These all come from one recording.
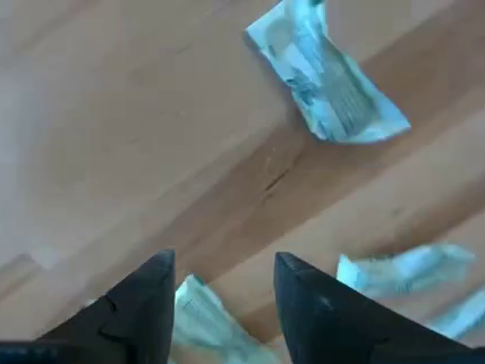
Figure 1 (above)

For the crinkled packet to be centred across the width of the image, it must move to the left.
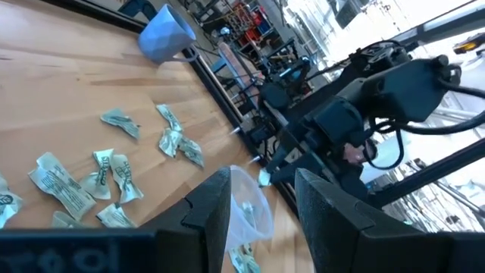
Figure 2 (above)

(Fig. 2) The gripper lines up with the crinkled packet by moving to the left.
